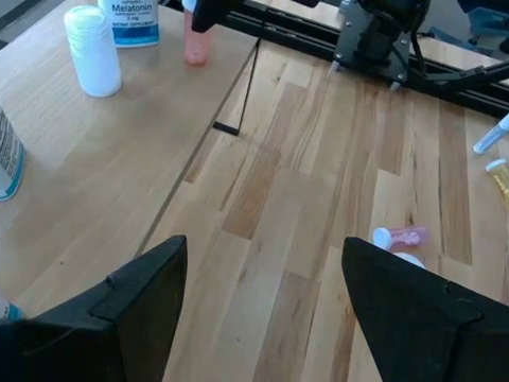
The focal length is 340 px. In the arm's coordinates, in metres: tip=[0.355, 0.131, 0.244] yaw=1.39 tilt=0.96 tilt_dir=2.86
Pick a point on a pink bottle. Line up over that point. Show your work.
Pink bottle: pixel (197, 40)
Spot straight below the gripper: (217, 369)
Offset right in the image ≈ -0.039 m
Offset up in the image ≈ 0.242 m
Image right, in the arm's axes = (cos(yaw), sin(yaw)) = (cos(1.39), sin(1.39)) = (0.180, 0.984)
Image up, in the arm's axes = (-sin(yaw), cos(yaw)) = (-0.984, 0.180)
Move = offset right × image right + offset up × image up = -0.039 × (0.180, 0.984) + 0.242 × (-0.984, 0.180) = (-0.245, 0.005) m
Target = tip + move = (0.355, 0.131) + (-0.245, 0.005) = (0.110, 0.136) m
Length of the move = √((-0.245)² + 0.005²) = 0.245 m
Lined up before the move (within 0.02 m)? 0.245 ≥ 0.02, so no
